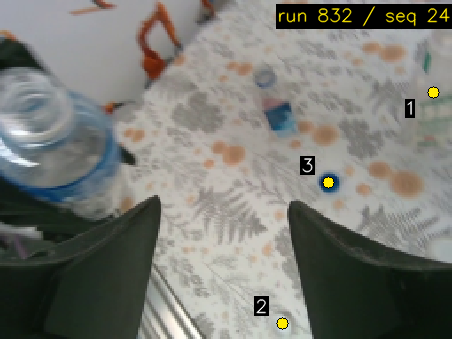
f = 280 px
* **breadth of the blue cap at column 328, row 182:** 3.0 centimetres
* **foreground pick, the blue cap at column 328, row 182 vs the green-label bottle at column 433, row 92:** the green-label bottle
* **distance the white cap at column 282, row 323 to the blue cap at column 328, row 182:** 21.9 centimetres
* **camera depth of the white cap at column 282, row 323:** 39.0 centimetres
